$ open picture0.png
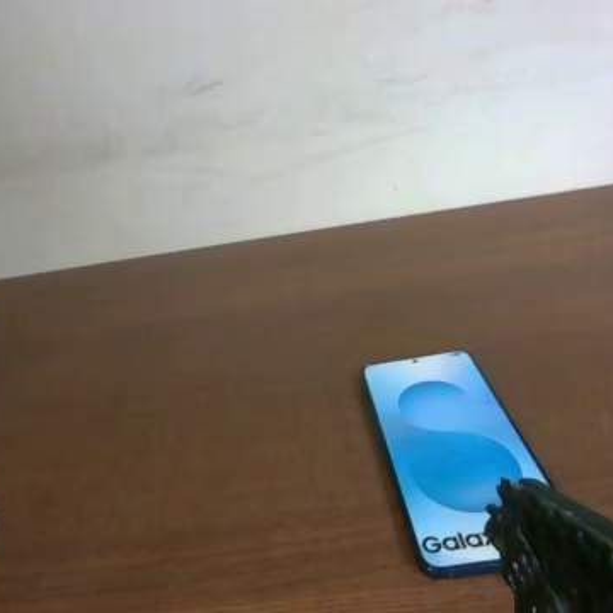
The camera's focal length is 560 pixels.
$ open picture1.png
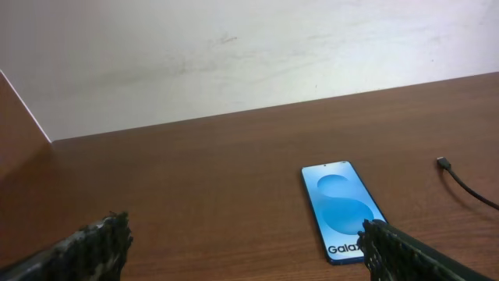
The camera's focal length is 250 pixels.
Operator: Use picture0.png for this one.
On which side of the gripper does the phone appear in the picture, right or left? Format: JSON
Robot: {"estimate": "right"}
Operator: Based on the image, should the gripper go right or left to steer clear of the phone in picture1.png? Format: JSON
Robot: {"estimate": "left"}
